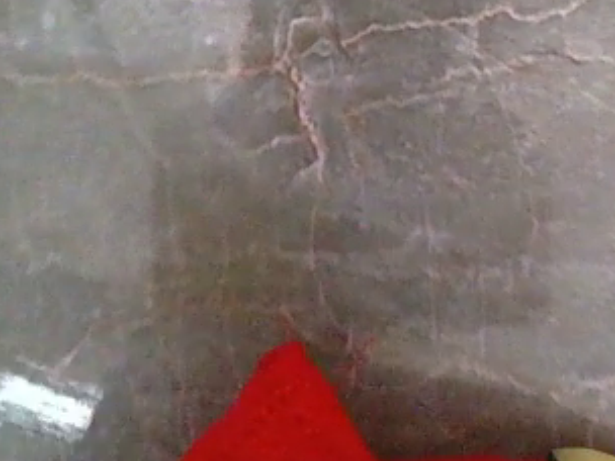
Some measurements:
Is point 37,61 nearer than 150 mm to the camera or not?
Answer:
Yes
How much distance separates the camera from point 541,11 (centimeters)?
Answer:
Its depth is about 10.1 cm.
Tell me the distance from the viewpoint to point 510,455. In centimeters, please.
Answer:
It's 12.4 cm away.
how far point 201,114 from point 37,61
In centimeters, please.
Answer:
Roughly 2.2 cm in a straight line.
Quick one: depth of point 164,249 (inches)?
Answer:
Depth: 4.5 in.
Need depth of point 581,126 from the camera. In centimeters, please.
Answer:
It's 10.6 cm away.
